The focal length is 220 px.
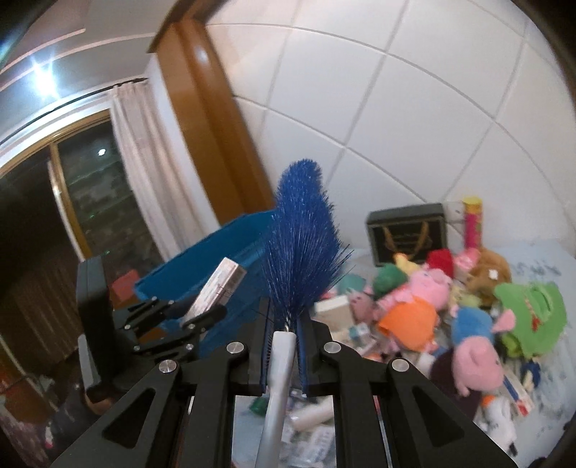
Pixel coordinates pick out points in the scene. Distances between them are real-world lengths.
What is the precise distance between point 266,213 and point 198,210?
1.131 m

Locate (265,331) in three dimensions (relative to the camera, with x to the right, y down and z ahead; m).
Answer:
(-0.008, 0.037, 0.091)

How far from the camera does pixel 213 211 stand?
4.276 feet

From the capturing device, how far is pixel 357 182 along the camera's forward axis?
83.1 cm

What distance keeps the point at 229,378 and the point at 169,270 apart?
0.745 m

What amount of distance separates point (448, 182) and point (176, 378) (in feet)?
2.802

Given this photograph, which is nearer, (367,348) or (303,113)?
(367,348)

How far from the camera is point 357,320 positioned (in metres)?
0.495

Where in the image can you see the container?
[223, 248]

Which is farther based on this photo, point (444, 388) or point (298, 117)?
point (298, 117)

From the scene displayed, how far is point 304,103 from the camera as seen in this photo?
2.550ft

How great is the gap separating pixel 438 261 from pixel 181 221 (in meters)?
1.787

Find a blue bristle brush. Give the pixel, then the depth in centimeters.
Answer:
[302, 230], 12.0 centimeters

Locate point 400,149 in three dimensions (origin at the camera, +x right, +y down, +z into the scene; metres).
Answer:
(0.413, -0.344, 0.654)

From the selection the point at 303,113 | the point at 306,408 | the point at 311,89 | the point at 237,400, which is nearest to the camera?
the point at 306,408

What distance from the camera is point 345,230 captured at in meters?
0.986

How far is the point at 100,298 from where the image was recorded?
0.345 feet

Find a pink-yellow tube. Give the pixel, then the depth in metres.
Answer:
(473, 223), 0.499 metres

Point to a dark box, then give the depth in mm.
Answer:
(407, 234), 645 mm

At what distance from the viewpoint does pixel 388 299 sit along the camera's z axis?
0.478m

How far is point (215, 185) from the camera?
1.163 meters

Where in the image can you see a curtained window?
[90, 202]
